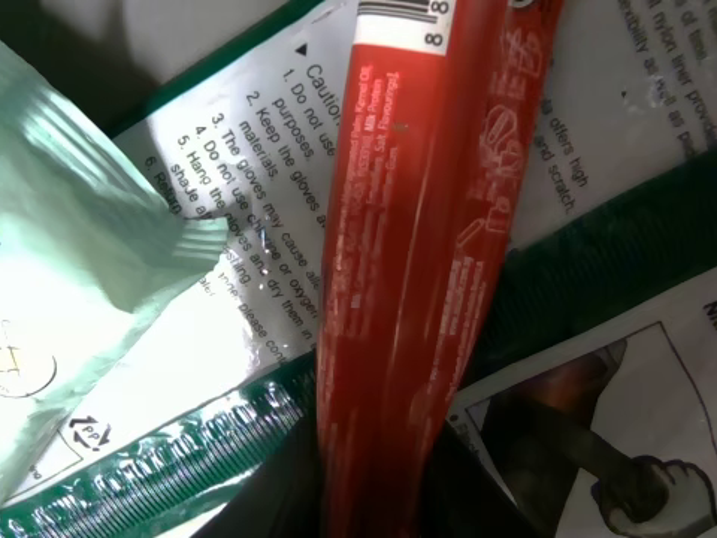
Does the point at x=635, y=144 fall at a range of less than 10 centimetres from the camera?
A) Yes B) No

A) Yes

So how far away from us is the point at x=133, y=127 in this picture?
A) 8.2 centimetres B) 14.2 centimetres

A) 8.2 centimetres

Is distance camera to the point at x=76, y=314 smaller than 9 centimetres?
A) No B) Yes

B) Yes

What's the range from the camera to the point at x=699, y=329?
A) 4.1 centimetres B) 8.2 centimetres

B) 8.2 centimetres

